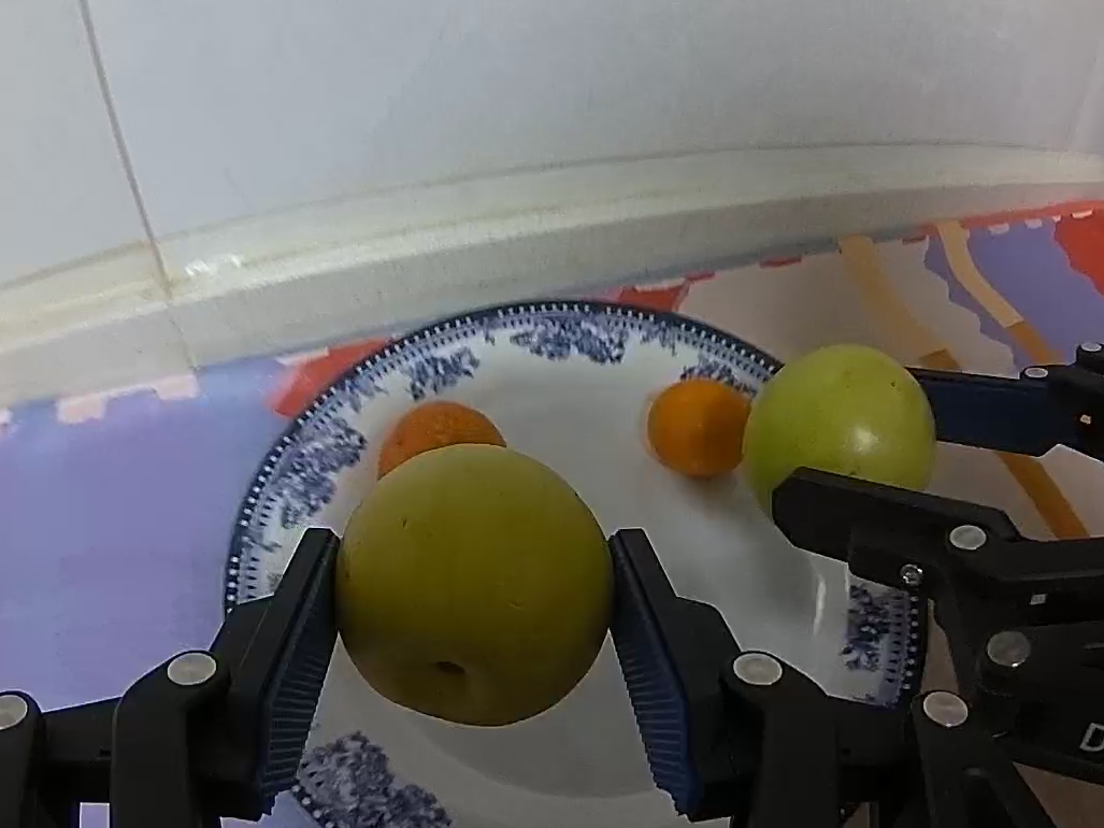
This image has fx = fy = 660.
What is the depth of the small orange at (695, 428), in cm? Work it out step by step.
True size ≈ 3.2 cm
Opposite edges: (687, 475), (705, 378)
Size in pixels = √((705 − 687)² + (475 − 378)²) = 99 px
Distance from the camera = focal length × true size ÷ size in pixels = 660 × 3.2 ÷ 99 = 21.3 cm
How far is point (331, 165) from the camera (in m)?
0.224
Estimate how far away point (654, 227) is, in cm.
26.4
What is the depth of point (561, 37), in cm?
21.1
